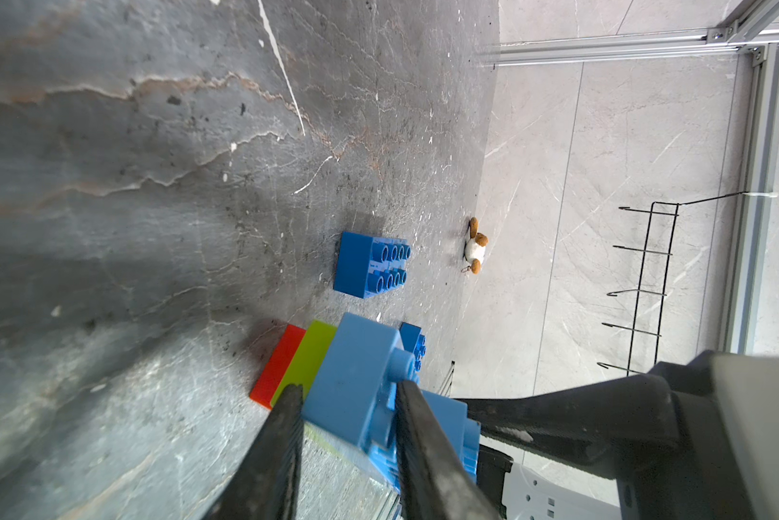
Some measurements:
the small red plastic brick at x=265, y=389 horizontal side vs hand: Left.
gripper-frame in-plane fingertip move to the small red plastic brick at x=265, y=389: Left by 33 mm / down by 26 mm.
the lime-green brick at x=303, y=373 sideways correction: Left by 16 mm.
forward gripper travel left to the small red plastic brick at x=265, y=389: 25 mm.
